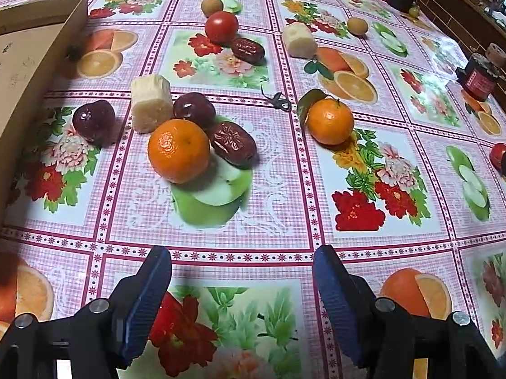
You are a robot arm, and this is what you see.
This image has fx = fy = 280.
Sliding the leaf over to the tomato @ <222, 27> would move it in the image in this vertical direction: up.
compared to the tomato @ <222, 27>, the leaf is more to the right in this shot.
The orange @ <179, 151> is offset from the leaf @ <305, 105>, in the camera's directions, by 3 inches left, 1 inch down and 2 inches back.
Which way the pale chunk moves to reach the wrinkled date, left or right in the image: right.
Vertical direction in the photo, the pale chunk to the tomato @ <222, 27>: up.
